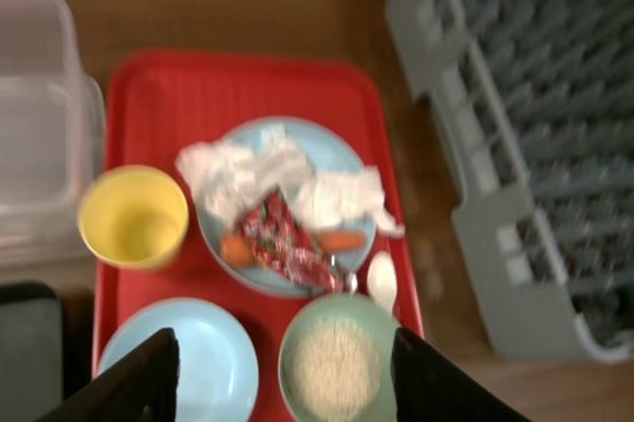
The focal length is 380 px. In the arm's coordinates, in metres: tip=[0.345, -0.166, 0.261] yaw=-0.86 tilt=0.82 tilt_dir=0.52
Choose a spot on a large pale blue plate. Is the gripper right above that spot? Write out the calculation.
Large pale blue plate: pixel (219, 381)
Spot straight below the gripper: (228, 348)
Gap right in the image ~ -0.006 m
Gap up in the image ~ -0.027 m
Image right, in the arm's axes = (cos(yaw), sin(yaw)) = (cos(-0.86), sin(-0.86)) = (0.652, -0.758)
Image up, in the arm's axes = (-sin(yaw), cos(yaw)) = (0.758, 0.652)
Move = gap right * image right + gap up * image up = -0.006 * (0.652, -0.758) + (-0.027) * (0.758, 0.652) = (-0.024, -0.013) m
New position = tip + move = (0.345, -0.166) + (-0.024, -0.013) = (0.321, -0.179) m
Length of the move = sqrt((-0.024)**2 + (-0.013)**2) = 0.027 m
Lined up (within 0.02 m)? 0.027 >= 0.02, so no
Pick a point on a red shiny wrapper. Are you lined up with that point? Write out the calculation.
Red shiny wrapper: pixel (284, 245)
Spot straight below the gripper: (228, 348)
Gap right in the image ~ 0.044 m
Gap up in the image ~ 0.089 m
Image right, in the arm's axes = (cos(yaw), sin(yaw)) = (cos(-0.86), sin(-0.86)) = (0.652, -0.758)
Image up, in the arm's axes = (-sin(yaw), cos(yaw)) = (0.758, 0.652)
Move = gap right * image right + gap up * image up = 0.044 * (0.652, -0.758) + 0.089 * (0.758, 0.652) = (0.096, 0.025) m
New position = tip + move = (0.345, -0.166) + (0.096, 0.025) = (0.441, -0.141) m
Length of the move = sqrt(0.096**2 + 0.025**2) = 0.099 m
Lined up (within 0.02 m)? 0.099 >= 0.02, so no
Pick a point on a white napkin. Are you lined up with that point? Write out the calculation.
White napkin: pixel (232, 174)
Spot straight below the gripper: (228, 348)
Gap right in the image ~ -0.007 m
Gap up in the image ~ 0.151 m
Image right, in the arm's axes = (cos(yaw), sin(yaw)) = (cos(-0.86), sin(-0.86)) = (0.652, -0.758)
Image up, in the arm's axes = (-sin(yaw), cos(yaw)) = (0.758, 0.652)
Move = gap right * image right + gap up * image up = -0.007 * (0.652, -0.758) + 0.151 * (0.758, 0.652) = (0.110, 0.104) m
New position = tip + move = (0.345, -0.166) + (0.110, 0.104) = (0.455, -0.062) m
Length of the move = sqrt(0.110**2 + 0.104**2) = 0.151 m
Lined up (within 0.02 m)? 0.151 >= 0.02, so no
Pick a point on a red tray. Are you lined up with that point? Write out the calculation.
Red tray: pixel (185, 94)
Spot straight below the gripper: (228, 348)
Gap right in the image ~ -0.061 m
Gap up in the image ~ 0.261 m
Image right, in the arm's axes = (cos(yaw), sin(yaw)) = (cos(-0.86), sin(-0.86)) = (0.652, -0.758)
Image up, in the arm's axes = (-sin(yaw), cos(yaw)) = (0.758, 0.652)
Move = gap right * image right + gap up * image up = -0.061 * (0.652, -0.758) + 0.261 * (0.758, 0.652) = (0.158, 0.216) m
New position = tip + move = (0.345, -0.166) + (0.158, 0.216) = (0.503, 0.050) m
Length of the move = sqrt(0.158**2 + 0.216**2) = 0.268 m
Lined up (within 0.02 m)? 0.268 >= 0.02, so no
